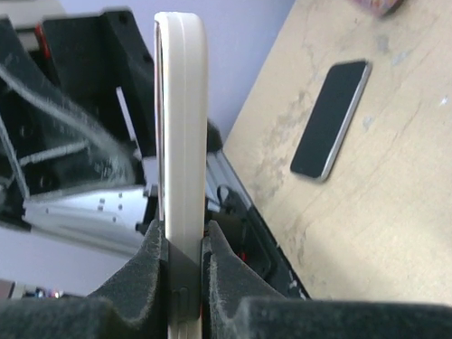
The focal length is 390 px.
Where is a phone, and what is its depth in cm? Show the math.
Position in the image: (336, 104)
Opposite edges: (306, 177), (353, 62)
Apparent span = √((353 - 306)² + (177 - 62)²) = 124 px
Actual span ≈ 14.2 cm
Distance from the camera = focal length × actual span / apparent span = 390 × 14.2 / 124 = 44.7 cm
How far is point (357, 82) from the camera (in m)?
0.434
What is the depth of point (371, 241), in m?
0.359
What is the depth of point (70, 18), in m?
0.240
